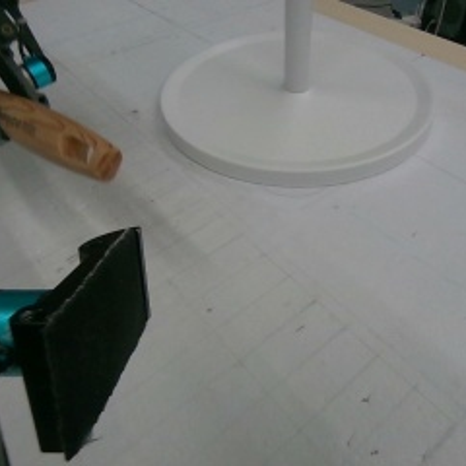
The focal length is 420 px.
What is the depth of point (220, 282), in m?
0.212
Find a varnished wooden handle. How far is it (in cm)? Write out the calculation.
Location: (37, 127)
Edge pixels: (37, 153), (57, 113)
Span in the image = √((57 - 37)² + (153 - 113)²) = 45 px
True span ≈ 2.1 cm
Distance = focal length · true span / span in the image = 420 · 2.1 / 45 = 19.6 cm
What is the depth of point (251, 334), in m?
0.191
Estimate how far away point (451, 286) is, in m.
0.206
